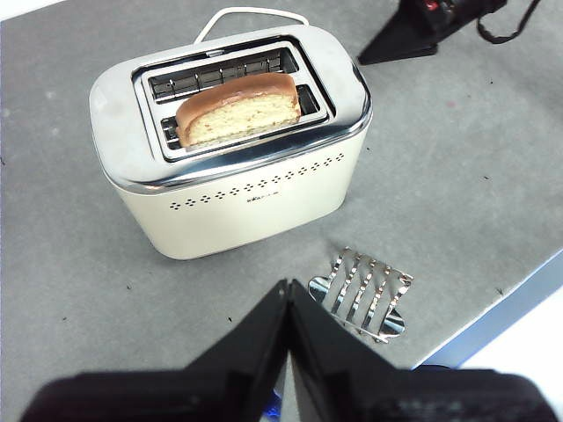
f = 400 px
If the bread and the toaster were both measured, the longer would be the toaster.
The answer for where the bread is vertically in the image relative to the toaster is up.
